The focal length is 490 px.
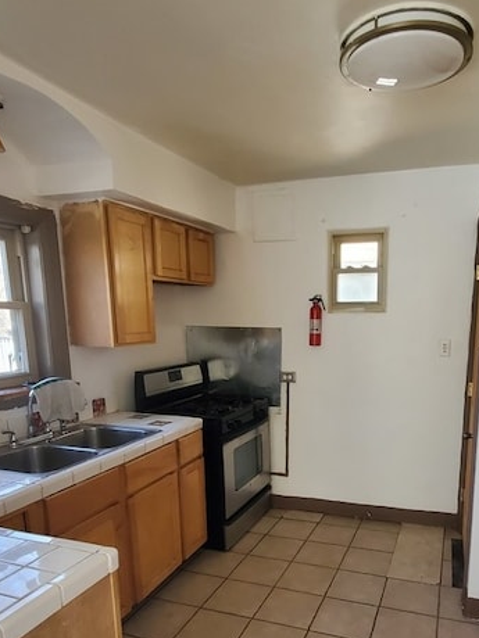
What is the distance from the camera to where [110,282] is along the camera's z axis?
2.76 metres

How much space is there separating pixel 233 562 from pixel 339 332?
172 centimetres

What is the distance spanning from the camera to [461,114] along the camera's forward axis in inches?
94.1

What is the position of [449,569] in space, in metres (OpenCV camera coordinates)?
(1.26, 1.50, 2.57)

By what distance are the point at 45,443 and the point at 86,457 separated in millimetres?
257

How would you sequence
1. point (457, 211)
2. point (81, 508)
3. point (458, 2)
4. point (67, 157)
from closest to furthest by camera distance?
1. point (458, 2)
2. point (81, 508)
3. point (67, 157)
4. point (457, 211)

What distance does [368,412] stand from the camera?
336 cm

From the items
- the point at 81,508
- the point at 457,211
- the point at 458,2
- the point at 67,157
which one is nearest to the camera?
the point at 458,2

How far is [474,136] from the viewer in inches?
105

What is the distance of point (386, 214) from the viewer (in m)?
3.35

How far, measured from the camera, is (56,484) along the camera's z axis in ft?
6.25

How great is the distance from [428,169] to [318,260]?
895 mm

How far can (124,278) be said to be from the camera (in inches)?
113

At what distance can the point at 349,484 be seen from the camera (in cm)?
341

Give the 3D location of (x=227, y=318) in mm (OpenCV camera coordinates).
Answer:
(-75, 35, 3818)

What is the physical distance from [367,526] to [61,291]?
8.18 ft

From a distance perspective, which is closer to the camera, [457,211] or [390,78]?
[390,78]

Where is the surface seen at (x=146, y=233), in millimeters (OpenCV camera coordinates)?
(-520, -454, 3084)

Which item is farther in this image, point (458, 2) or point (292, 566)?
point (292, 566)

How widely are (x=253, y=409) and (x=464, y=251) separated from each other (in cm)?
179

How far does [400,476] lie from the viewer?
3.25 m

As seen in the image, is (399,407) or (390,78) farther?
(399,407)

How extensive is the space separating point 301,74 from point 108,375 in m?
1.98
